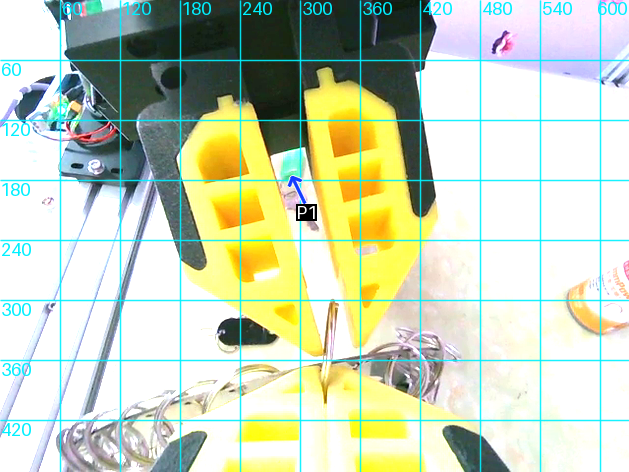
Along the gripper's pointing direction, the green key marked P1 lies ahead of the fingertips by 12.4 inches.
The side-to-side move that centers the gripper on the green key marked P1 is 1.1 inches left.
